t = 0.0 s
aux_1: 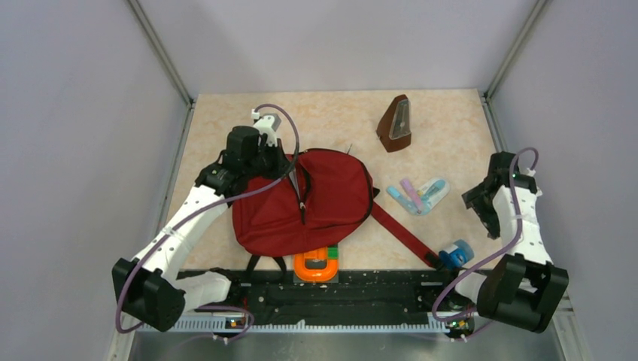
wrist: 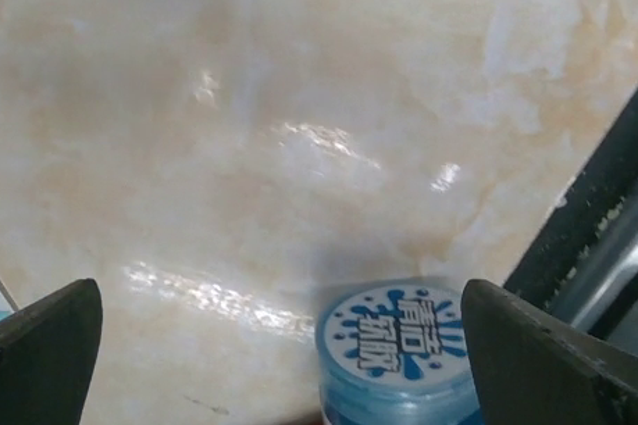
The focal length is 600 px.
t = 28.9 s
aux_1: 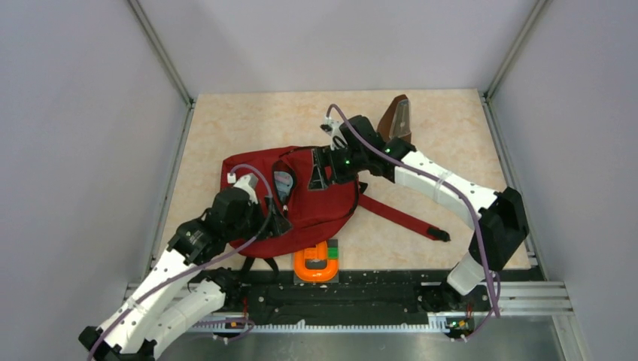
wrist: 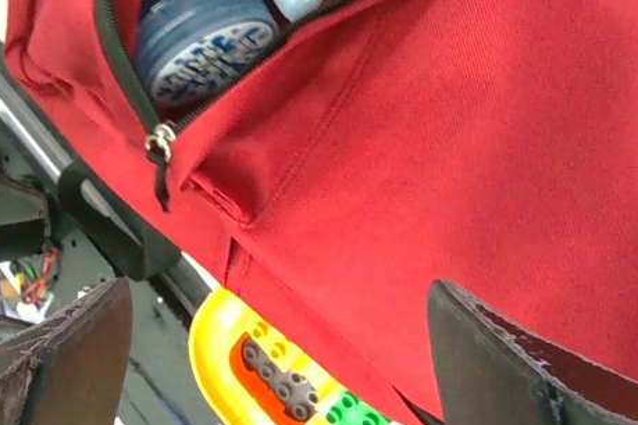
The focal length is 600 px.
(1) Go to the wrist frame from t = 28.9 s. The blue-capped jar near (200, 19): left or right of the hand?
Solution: Left, judging by the image.
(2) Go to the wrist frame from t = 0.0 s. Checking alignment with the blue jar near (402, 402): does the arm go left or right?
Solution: Right.
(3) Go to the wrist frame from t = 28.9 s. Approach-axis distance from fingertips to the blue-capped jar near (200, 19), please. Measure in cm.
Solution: 12.0 centimeters ahead.
